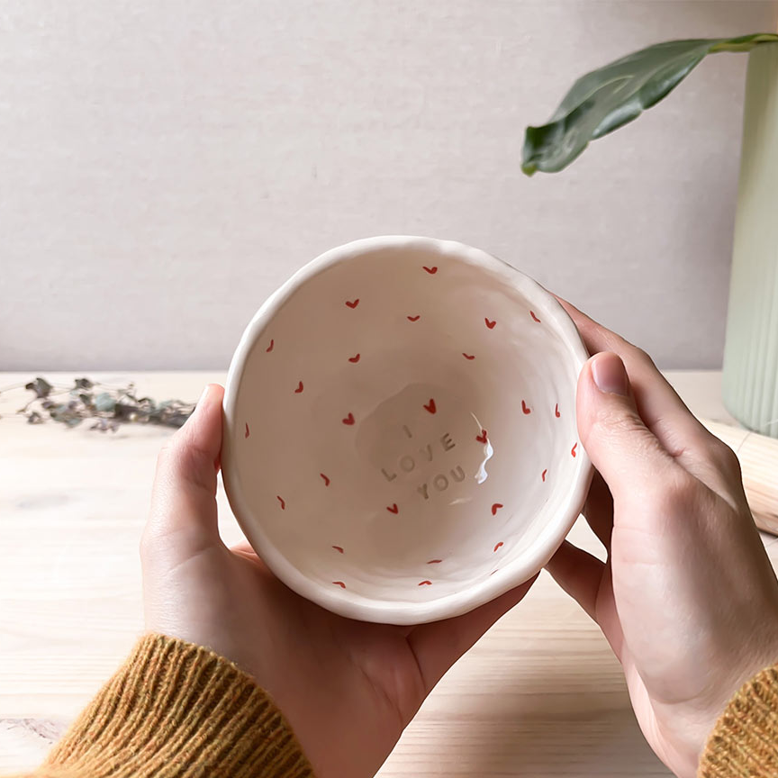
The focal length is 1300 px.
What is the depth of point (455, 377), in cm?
47.9
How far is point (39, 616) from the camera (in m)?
0.46
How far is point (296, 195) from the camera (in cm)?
62.1
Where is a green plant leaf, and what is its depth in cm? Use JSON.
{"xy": [619, 97], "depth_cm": 50.5}
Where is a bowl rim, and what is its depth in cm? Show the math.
Pixel: (470, 591)
Endpoints: (398, 621), (406, 237)
Apparent size = √((406 - 398)² + (621 - 237)²) = 384 px
Actual size ≈ 11.6 cm
Depth = focal length · actual size / apparent size = 1300 · 11.6 / 384 = 39.3 cm
